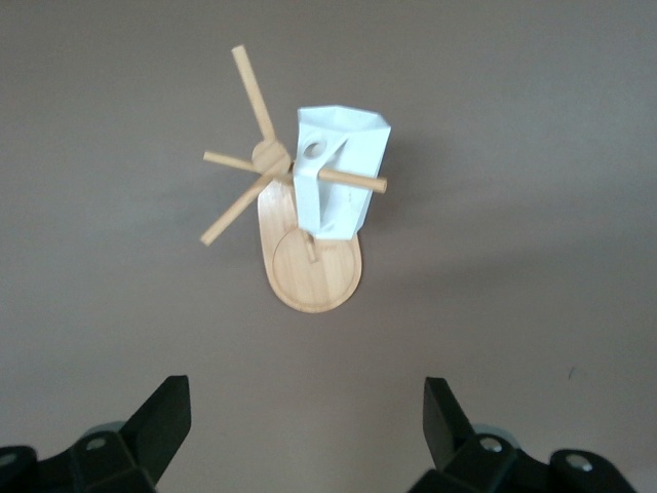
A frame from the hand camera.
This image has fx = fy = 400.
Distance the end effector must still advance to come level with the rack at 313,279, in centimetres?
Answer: About 40.8 centimetres along the axis.
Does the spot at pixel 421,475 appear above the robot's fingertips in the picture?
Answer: No.
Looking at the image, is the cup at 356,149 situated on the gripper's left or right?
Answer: For the cup at 356,149, it's right.
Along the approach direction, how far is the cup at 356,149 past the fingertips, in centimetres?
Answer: Roughly 16.6 centimetres.
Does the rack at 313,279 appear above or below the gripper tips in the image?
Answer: The rack at 313,279 appears above the gripper tips in the image.
